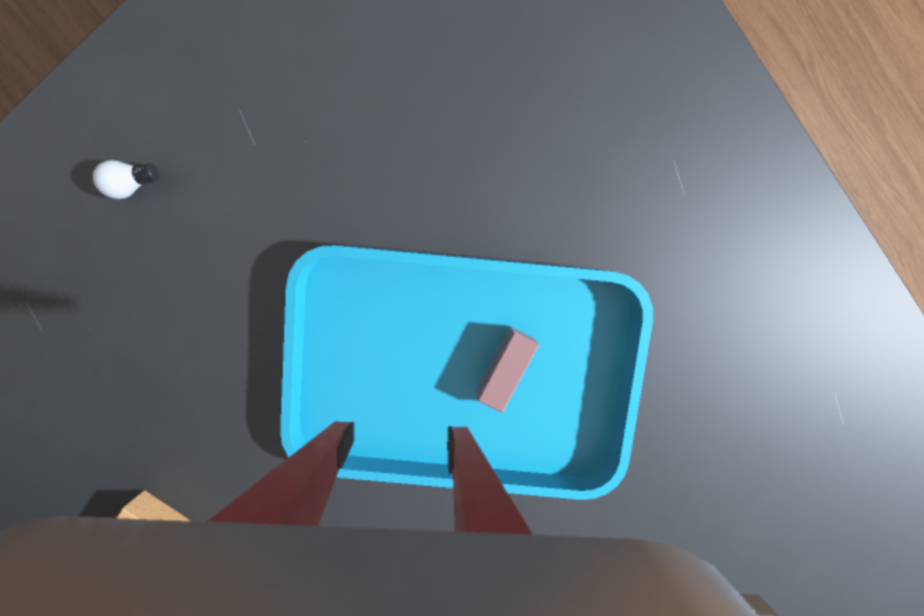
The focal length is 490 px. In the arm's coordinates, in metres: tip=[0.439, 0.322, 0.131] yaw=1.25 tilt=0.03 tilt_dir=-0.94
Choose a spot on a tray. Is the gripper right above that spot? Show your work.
Tray: at (437, 355)
Where the gripper would land: (425, 332)
Error right in the image ≈ 0.009 m
Error up in the image ≈ -0.016 m
Image right, in the arm's axes = (cos(yaw), sin(yaw)) = (cos(1.25), sin(1.25)) = (0.315, 0.949)
Image up, in the arm's axes = (-sin(yaw), cos(yaw)) = (-0.949, 0.315)
Move = error right * image right + error up * image up = 0.009 * (0.315, 0.949) + (-0.016) * (-0.949, 0.315) = (0.018, 0.004) m
Target = tip + move = (0.439, 0.322) + (0.018, 0.004) = (0.457, 0.326) m
Length of the move = sqrt(0.018^2 + 0.004^2) = 0.018 m
Lined up (within 0.02 m)? 0.018 < 0.02, so yes
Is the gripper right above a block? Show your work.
Block: at (505, 369)
Where the gripper would land: (425, 332)
Error right in the image ≈ 0.054 m
Error up in the image ≈ -0.017 m
Image right, in the arm's axes = (cos(yaw), sin(yaw)) = (cos(1.25), sin(1.25)) = (0.315, 0.949)
Image up, in the arm's axes = (-sin(yaw), cos(yaw)) = (-0.949, 0.315)
Move = error right * image right + error up * image up = 0.054 * (0.315, 0.949) + (-0.017) * (-0.949, 0.315) = (0.033, 0.046) m
Target = tip + move = (0.439, 0.322) + (0.033, 0.046) = (0.472, 0.368) m
Length of the move = sqrt(0.033^2 + 0.046^2) = 0.057 m
Lined up (within 0.02 m)? 0.057 >= 0.02, so no
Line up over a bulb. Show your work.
Bulb: at (122, 178)
Where the gripper would land: (425, 332)
Error right in the image ≈ -0.198 m
Error up in the image ≈ 0.093 m
Image right, in the arm's axes = (cos(yaw), sin(yaw)) = (cos(1.25), sin(1.25)) = (0.315, 0.949)
Image up, in the arm's axes = (-sin(yaw), cos(yaw)) = (-0.949, 0.315)
Move = error right * image right + error up * image up = -0.198 * (0.315, 0.949) + 0.093 * (-0.949, 0.315) = (-0.151, -0.159) m
Target = tip + move = (0.439, 0.322) + (-0.151, -0.159) = (0.288, 0.163) m
Length of the move = sqrt((-0.151)^2 + (-0.159)^2) = 0.219 m
Already lined up (within 0.02 m)? 0.219 >= 0.02, so no
